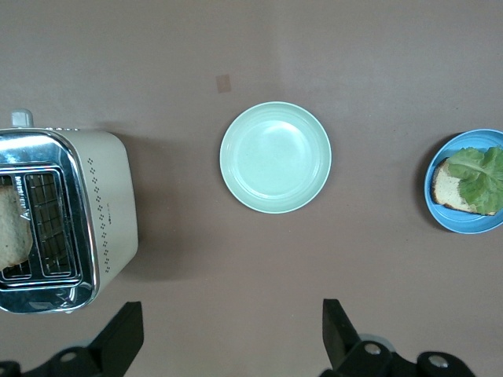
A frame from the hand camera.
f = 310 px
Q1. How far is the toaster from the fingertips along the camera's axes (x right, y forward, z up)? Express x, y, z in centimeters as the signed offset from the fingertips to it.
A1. (-22.2, 21.5, 8.4)

